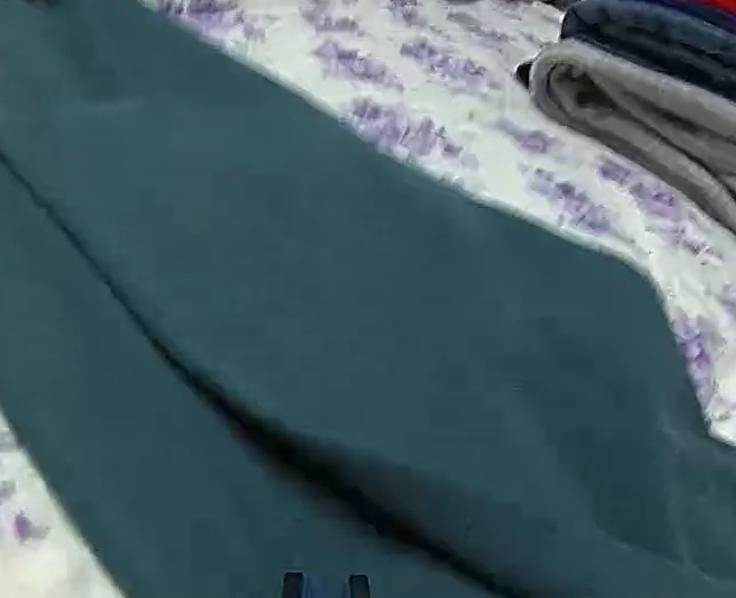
For the spot at 226,95 and the spot at 597,579, whose distance to the camera is larger?
=> the spot at 226,95
Depth to the spot at 480,58, please. No need to be exact.
=> 51 cm
What is the depth value of the spot at 468,69? No need to be exact.
=> 47 cm
Would you say the spot at 189,336 lies more than 10 cm from where the camera is? Write 1 for yes and 0 for no.
=> 1
How far apart, point to point, are the spot at 226,95 and the spot at 39,576? No need to be exact.
=> 17 cm
Taking depth into account, what's the distance between the spot at 189,336 and the spot at 221,94? No need to be exact.
=> 12 cm
